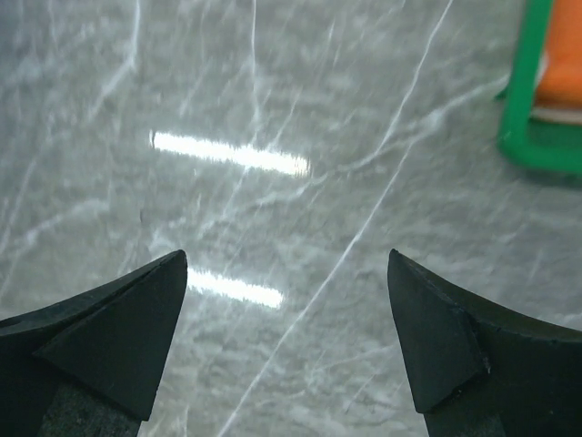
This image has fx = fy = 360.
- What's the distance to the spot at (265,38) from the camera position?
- 29.1 centimetres
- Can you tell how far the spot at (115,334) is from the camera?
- 9.3 centimetres
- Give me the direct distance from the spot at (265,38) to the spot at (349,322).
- 24.2 centimetres
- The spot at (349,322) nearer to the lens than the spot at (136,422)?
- No
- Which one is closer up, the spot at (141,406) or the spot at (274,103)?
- The spot at (141,406)
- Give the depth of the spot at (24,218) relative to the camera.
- 34.3 centimetres
